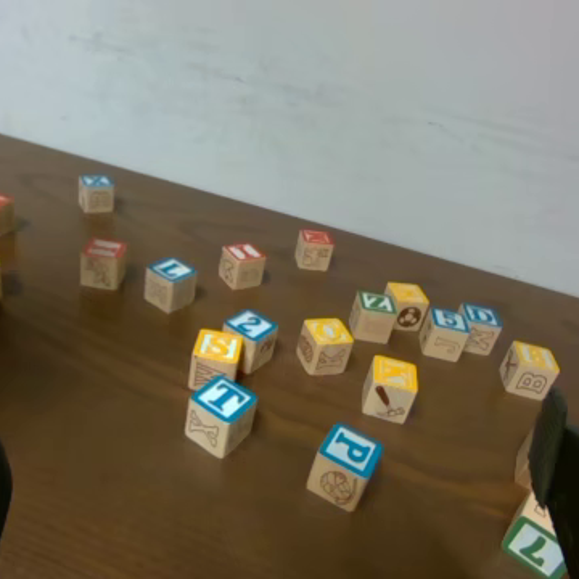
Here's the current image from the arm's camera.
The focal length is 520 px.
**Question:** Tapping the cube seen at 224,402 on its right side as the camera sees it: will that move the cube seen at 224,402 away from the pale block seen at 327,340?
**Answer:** yes

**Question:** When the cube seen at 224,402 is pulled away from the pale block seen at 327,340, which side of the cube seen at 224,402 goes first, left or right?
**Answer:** left

